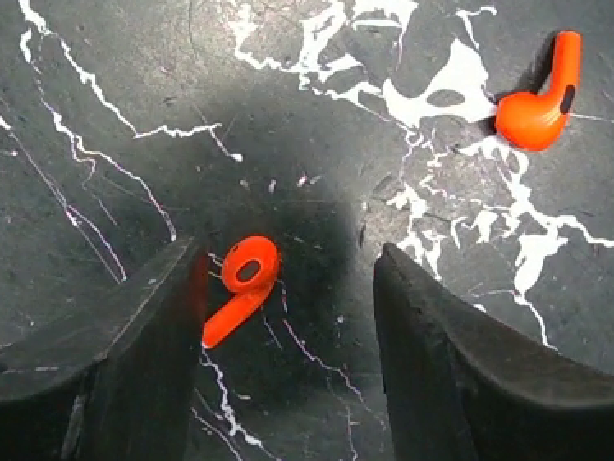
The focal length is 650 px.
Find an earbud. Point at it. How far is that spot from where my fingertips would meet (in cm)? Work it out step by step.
Where the fingertips would meet: pixel (287, 250), depth ≈ 14.9 cm
Earbud: pixel (531, 118), depth ≈ 15.9 cm
Ahead = object depth - fingertip depth = 15.9 - 14.9 = 1.0 cm
Right of the fingertips ≈ 6.0 cm
Down from the fingertips ≈ -3.1 cm
Straight-line distance = √(ahead² + right² + down²) = √(1.0² + 6.0² + (-3.1)²) = 6.8 cm
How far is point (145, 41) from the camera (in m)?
0.161
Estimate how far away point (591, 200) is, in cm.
17.5
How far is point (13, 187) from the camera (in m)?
0.162
